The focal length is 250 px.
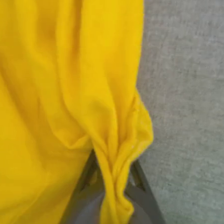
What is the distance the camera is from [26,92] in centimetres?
10.2

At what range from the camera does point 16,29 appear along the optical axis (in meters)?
0.10

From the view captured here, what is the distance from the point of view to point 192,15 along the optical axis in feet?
0.31

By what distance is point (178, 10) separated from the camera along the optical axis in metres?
0.10

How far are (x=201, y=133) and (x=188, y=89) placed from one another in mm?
17

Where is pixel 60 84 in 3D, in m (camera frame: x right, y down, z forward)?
(-0.019, -0.010, 0.092)

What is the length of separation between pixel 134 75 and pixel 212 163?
1.69 inches

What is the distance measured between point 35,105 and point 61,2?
0.04 metres

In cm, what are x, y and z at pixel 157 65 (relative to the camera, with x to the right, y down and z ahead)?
(1.7, -1.8, 9.8)

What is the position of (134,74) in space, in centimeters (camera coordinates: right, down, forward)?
(0.8, -1.3, 9.1)

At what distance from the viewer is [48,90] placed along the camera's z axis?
95 millimetres

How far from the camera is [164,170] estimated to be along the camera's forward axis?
95 mm

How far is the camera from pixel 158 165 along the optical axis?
3.75 inches

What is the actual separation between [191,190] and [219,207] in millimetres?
11

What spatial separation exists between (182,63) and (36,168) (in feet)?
0.23

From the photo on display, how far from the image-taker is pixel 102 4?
0.09 m

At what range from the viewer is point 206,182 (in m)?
0.09

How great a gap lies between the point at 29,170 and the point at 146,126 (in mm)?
49
